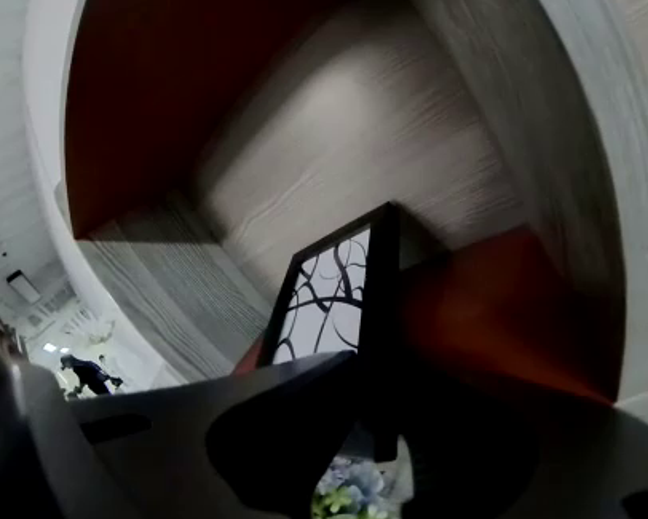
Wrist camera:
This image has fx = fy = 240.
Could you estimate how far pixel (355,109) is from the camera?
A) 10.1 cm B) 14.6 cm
B

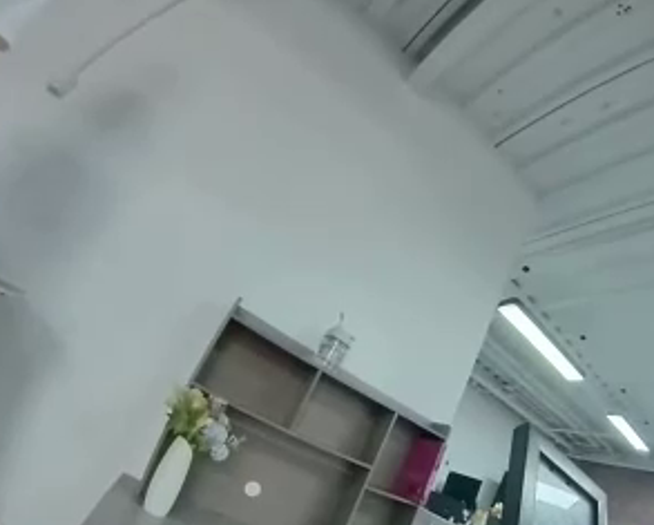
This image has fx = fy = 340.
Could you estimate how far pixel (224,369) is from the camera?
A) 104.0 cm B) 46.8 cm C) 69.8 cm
A

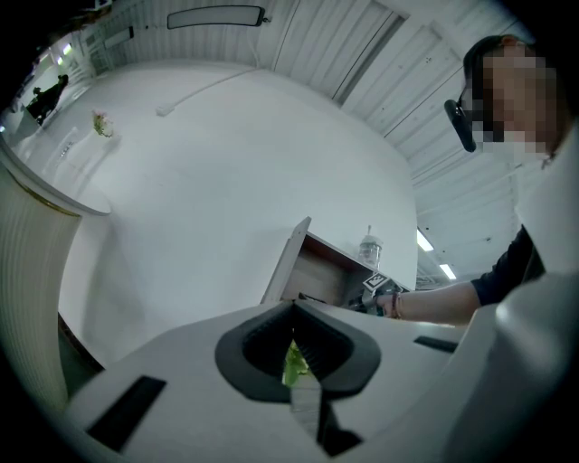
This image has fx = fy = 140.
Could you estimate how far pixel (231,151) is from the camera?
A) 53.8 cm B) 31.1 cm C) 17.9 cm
A

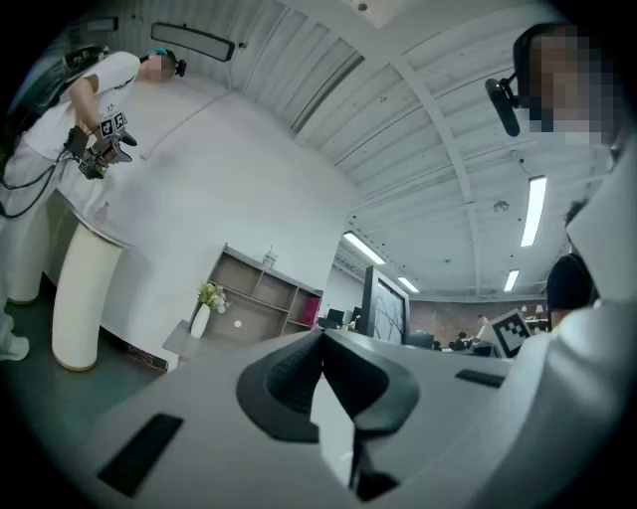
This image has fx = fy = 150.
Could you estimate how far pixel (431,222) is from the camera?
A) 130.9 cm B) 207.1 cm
B

